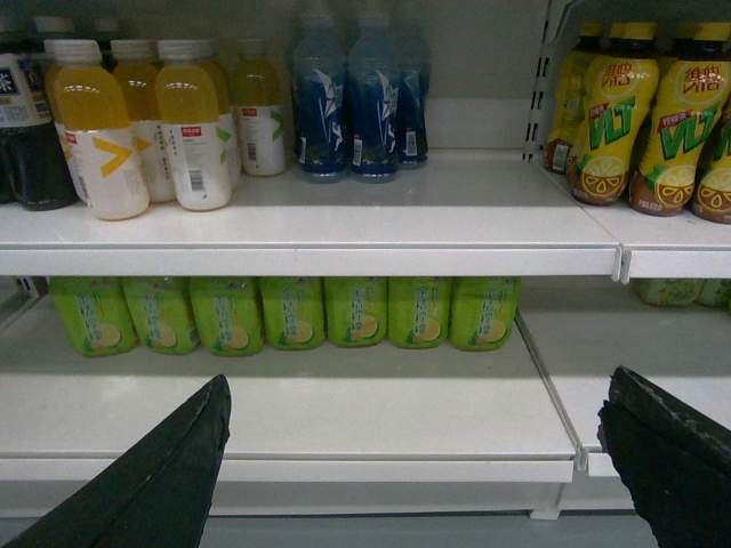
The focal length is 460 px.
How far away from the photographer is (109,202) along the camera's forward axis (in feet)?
1.69

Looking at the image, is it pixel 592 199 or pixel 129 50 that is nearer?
pixel 129 50

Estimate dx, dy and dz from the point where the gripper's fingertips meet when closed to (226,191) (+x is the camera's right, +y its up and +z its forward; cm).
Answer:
(-18.9, 13.7, 46.0)

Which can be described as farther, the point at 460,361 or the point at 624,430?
the point at 460,361

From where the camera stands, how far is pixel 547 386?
677 millimetres

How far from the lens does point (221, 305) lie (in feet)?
2.19

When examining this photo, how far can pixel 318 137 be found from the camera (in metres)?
0.63

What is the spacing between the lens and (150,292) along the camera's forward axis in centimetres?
66.4

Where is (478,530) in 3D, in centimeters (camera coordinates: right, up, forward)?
(15.5, -36.6, 67.6)

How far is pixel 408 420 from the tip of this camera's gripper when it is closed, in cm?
54.7

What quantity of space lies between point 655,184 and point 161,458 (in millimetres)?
616

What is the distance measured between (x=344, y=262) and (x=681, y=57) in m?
0.43

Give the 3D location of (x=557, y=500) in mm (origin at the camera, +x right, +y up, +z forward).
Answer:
(263, -309, 649)

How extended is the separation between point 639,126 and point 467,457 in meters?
0.46

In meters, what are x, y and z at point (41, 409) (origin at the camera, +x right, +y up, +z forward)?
(-0.462, -0.175, 0.635)

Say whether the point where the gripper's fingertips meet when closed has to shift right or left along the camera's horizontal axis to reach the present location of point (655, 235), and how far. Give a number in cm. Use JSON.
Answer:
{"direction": "right", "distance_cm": 30.6}

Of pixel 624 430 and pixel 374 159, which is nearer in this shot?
pixel 624 430

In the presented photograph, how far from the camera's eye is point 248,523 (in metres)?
0.68

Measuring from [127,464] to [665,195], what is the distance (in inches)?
24.51

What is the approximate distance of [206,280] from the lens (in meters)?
0.65

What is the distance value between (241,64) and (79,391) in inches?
20.48

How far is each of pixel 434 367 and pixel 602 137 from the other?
0.39 meters

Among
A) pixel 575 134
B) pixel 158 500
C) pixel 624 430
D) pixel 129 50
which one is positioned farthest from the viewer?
pixel 575 134

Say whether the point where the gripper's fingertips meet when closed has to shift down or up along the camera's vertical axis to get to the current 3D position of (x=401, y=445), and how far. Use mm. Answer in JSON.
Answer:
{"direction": "down", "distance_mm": 186}

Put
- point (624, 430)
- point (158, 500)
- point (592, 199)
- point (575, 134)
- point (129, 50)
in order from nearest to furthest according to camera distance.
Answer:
point (158, 500)
point (624, 430)
point (129, 50)
point (592, 199)
point (575, 134)

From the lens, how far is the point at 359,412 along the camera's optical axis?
0.63 meters

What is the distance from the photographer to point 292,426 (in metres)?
0.61
